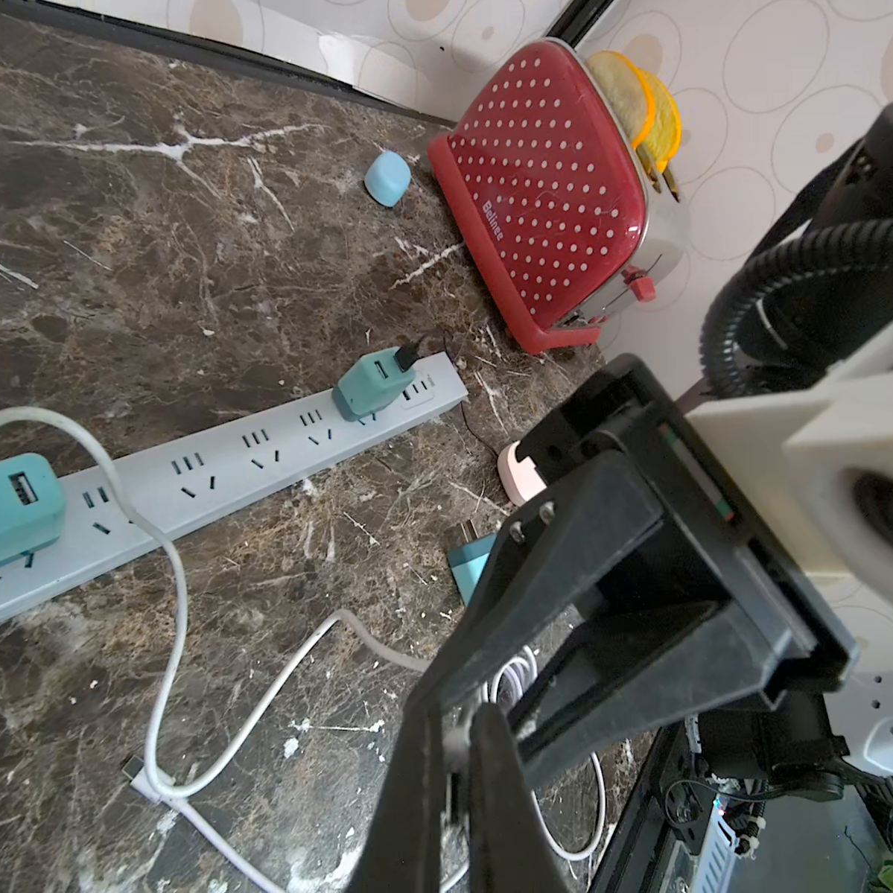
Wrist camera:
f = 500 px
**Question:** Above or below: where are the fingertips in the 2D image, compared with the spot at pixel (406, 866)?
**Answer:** above

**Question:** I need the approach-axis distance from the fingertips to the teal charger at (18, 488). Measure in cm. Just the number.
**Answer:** 9.9

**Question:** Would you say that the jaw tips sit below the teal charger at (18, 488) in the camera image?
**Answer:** yes

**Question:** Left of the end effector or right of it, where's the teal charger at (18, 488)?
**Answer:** left

